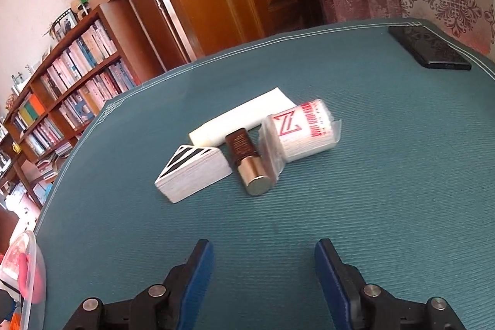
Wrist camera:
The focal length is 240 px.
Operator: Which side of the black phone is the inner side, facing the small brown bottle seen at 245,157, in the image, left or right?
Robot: left
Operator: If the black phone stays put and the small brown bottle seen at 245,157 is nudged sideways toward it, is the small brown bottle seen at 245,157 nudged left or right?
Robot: right
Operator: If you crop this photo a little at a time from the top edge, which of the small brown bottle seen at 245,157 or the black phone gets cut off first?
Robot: the black phone
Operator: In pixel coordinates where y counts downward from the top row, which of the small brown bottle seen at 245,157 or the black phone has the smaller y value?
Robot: the black phone
